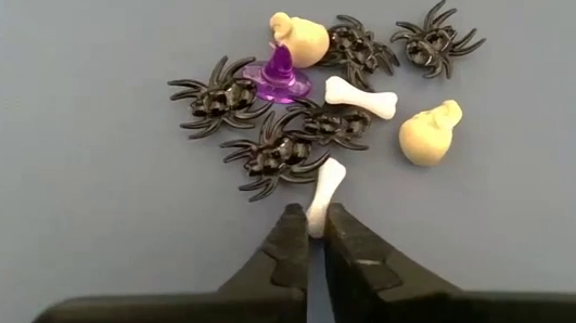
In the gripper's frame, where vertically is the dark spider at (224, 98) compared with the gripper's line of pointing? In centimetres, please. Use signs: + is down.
-3.7
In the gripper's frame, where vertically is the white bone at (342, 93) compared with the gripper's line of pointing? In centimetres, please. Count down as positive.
-3.8
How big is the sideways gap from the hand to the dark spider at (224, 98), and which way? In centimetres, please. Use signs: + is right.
-2.9
